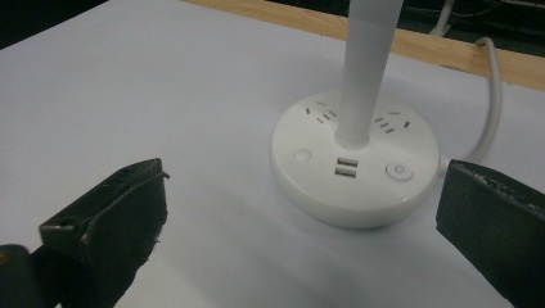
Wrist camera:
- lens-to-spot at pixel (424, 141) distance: 19.3 centimeters.
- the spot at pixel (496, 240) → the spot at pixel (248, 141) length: 19.7 centimeters.
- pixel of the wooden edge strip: (451, 48)
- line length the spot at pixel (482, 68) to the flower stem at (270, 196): No flower stem visible.
